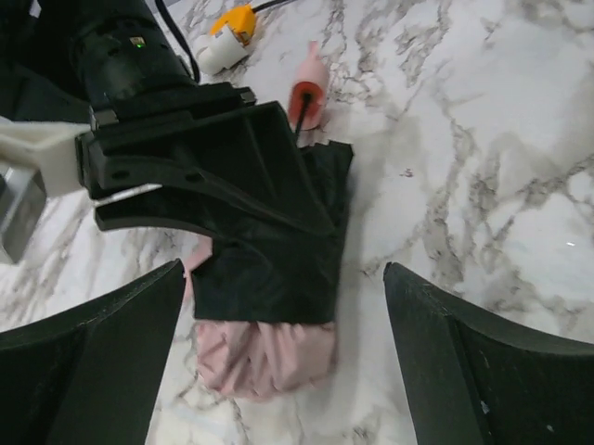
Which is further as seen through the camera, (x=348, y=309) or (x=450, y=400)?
(x=348, y=309)

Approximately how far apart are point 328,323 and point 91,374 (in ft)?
0.391

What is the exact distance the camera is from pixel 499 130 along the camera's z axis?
8.64 inches

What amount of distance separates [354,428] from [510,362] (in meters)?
0.144

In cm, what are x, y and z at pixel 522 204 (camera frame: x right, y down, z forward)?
(12.0, -1.2, 19.3)

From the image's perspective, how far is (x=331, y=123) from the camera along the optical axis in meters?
0.295

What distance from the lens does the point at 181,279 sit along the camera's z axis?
0.477 feet

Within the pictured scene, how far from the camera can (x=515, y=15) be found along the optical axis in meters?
0.255

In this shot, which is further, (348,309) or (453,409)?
(348,309)

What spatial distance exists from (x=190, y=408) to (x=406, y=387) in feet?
0.554

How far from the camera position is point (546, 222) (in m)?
0.183

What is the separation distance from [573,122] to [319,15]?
0.281 m

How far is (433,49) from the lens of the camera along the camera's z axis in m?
0.278

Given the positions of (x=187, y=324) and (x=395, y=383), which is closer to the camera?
(x=395, y=383)

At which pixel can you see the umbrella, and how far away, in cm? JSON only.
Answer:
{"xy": [271, 278], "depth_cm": 17.6}

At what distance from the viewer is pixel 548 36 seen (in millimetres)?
234

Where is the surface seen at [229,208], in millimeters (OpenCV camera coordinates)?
(-43, -12, 225)

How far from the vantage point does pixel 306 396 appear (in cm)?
20.2
